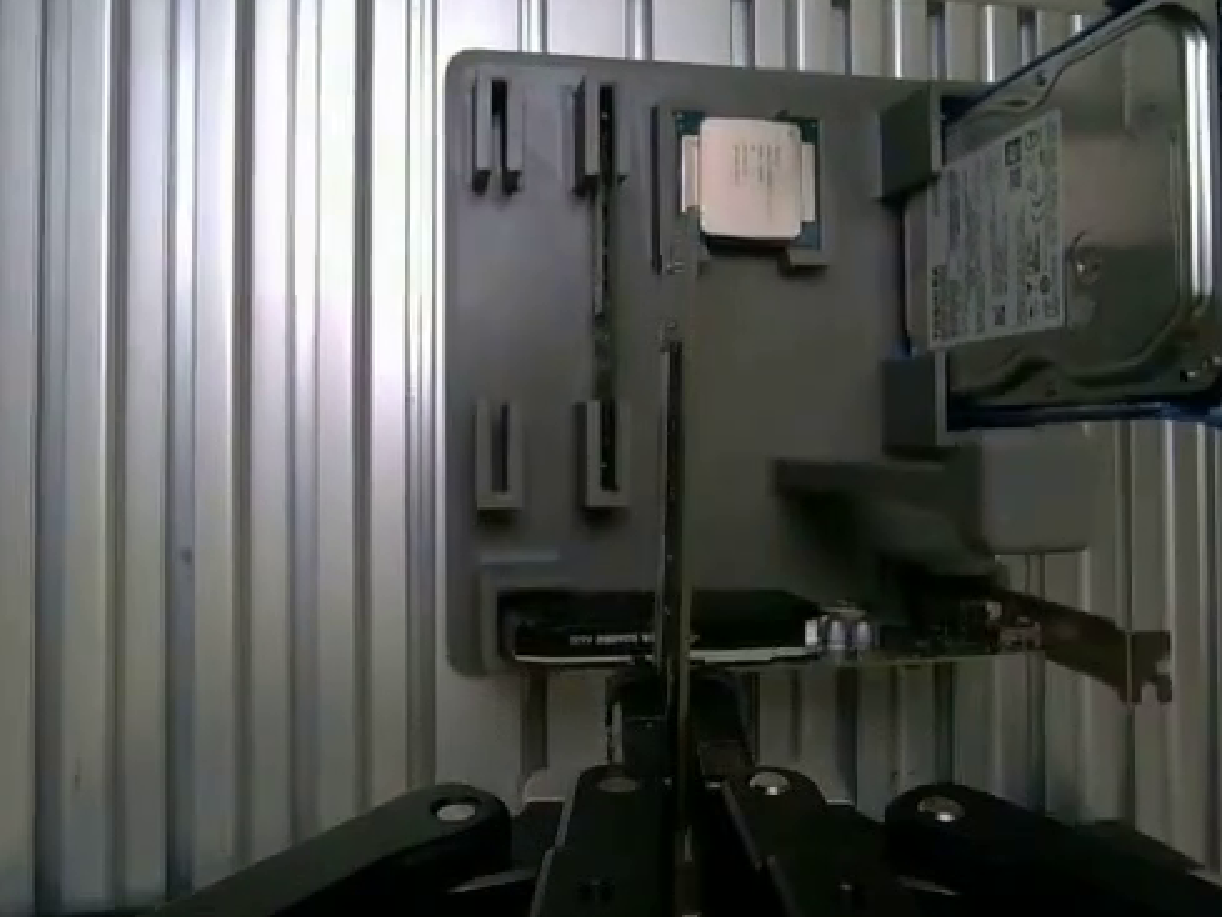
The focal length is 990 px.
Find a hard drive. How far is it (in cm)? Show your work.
Position in the image: (1063, 241)
Endpoints: (1059, 50), (1071, 405)
Size in the image = √((1071 - 1059)² + (405 - 50)²) = 355 px
Actual size ≈ 9.8 cm
Depth = focal length × actual size / size in the image = 990 × 9.8 / 355 = 27.3 cm
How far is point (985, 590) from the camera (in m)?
0.319
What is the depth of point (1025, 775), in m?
0.382
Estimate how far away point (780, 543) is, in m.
0.353
